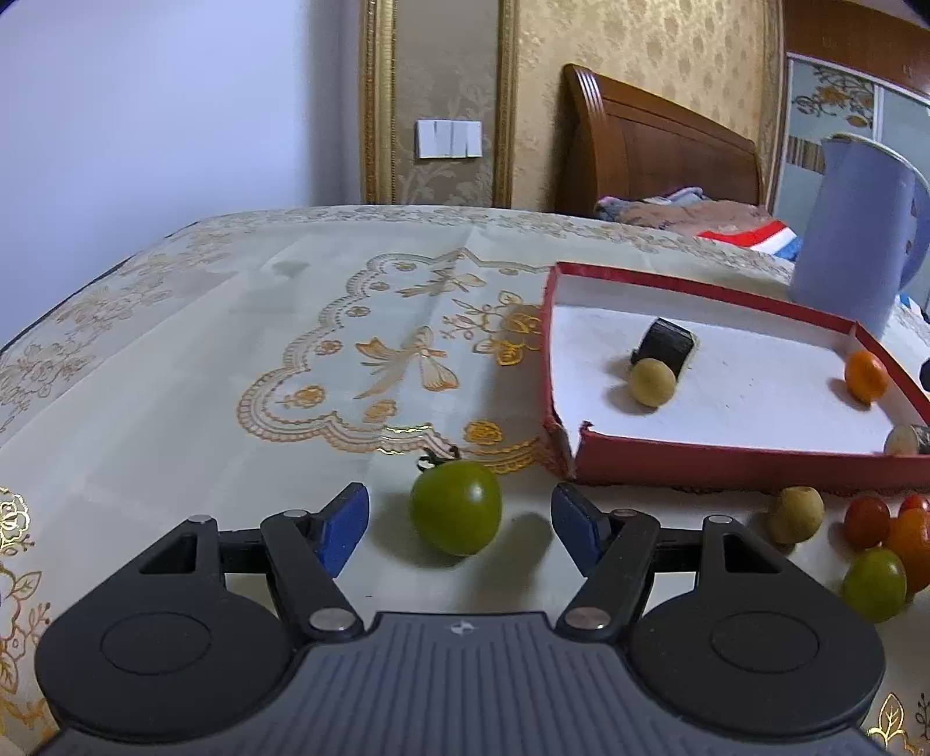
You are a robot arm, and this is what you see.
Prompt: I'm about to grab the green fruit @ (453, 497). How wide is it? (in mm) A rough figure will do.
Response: 32mm

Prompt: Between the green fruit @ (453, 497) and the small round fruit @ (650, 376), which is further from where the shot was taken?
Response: the small round fruit

